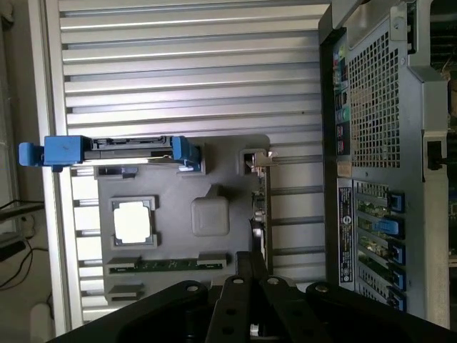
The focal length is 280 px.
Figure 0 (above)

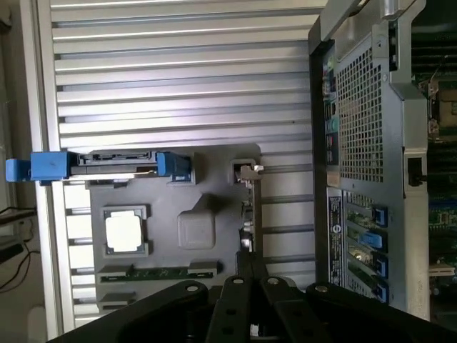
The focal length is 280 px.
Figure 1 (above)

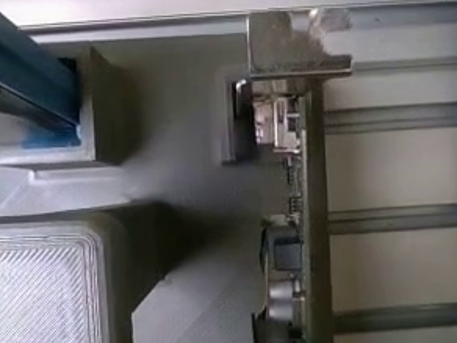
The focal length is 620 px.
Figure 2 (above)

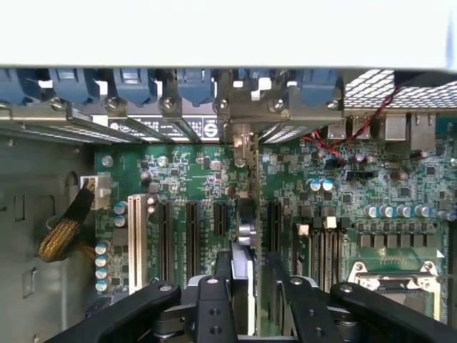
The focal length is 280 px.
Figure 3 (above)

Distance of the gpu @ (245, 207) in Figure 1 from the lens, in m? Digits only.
0.300
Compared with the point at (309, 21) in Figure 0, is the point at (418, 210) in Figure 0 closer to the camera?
yes
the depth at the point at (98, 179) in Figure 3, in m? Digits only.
0.191
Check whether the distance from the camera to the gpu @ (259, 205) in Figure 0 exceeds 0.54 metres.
no
